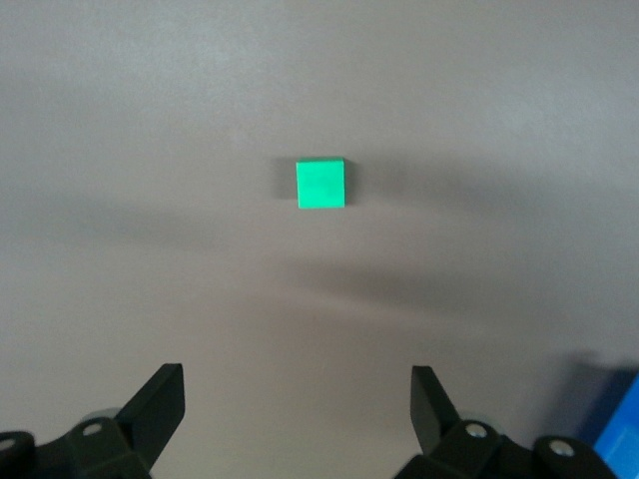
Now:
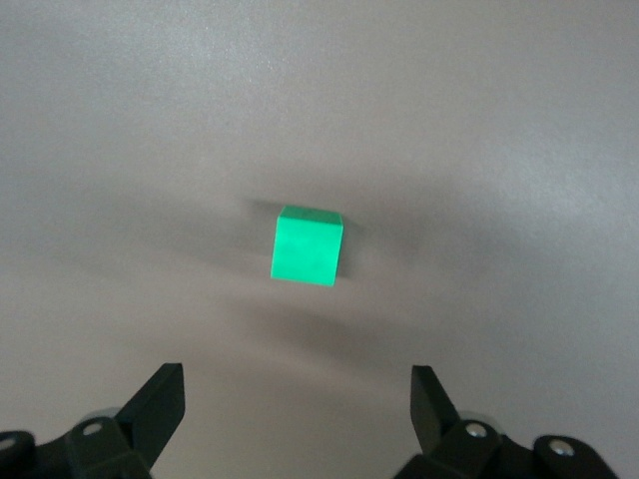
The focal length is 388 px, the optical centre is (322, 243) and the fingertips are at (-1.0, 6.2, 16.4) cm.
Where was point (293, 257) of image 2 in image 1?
[311, 190]
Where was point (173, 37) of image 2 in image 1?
[200, 50]
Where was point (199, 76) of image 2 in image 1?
[222, 74]
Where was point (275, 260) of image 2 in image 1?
[299, 194]
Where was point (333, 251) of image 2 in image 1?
[340, 180]
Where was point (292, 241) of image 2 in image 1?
[309, 178]
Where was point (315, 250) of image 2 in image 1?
[327, 181]
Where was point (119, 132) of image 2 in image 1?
[173, 126]
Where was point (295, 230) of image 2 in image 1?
[309, 170]
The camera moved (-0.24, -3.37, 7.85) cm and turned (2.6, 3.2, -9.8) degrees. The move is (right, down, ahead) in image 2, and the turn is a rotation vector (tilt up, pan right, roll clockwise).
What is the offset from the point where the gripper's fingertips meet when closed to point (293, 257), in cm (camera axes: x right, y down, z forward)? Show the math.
In image 1: (311, 190)
Lens distortion: small
Without the rotation = (311, 190) rotated by (-2.6, -3.2, 9.8) degrees = (297, 205)
Disparity in y = 205 − 257 = -52 px
Pixels from centre = 205 − 243 = -38 px
Depth = (focal length × move down − pixels from centre × move ahead) ÷ disparity = (388 × (-3.37) − (-38) × 7.85) ÷ (-52) = (-1307.56 − (-298.3)) ÷ (-52) = -1009.26 ÷ (-52) = 19.4 cm
Right of the camera = (x − centre x) × depth ÷ focal length = (293 − 322) × 19.4 ÷ 388 = -1.4 cm
Down from the camera = (y − centre y) × depth ÷ focal length = (257 − 243) × 19.4 ÷ 388 = 0.7 cm
Offset = (right, down, depth) − fingertips = (-1.4, 0.7, 19.4) − (-1.0, 6.2, 16.4) = (-0.4, -5.5, 3.0) cm
Between the fingers? no
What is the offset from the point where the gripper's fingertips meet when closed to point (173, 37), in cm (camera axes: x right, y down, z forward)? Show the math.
In image 1: (200, 50)
Lens distortion: small
Without the rotation = (200, 50) rotated by (-2.6, -3.2, 9.8) degrees = (212, 49)
Disparity in x = 212 − 173 = 39 px
Pixels from centre = 212 − 322 = -110 px
Depth = (focal length × move right − pixels from centre × move ahead) ÷ disparity = (388 × (-0.24) − (-110) × 7.85) ÷ 39 = (-93.12 − (-863.5)) ÷ 39 = 770.38 ÷ 39 = 19.8 cm
Right of the camera ≈ -7.7 cm
Down from the camera ≈ -10.7 cm
Offset = (right, down, depth) − fingertips = (-7.7, -10.7, 19.8) − (-1.0, 6.2, 16.4) = (-6.7, -16.9, 3.4) cm
Between the fingers? no
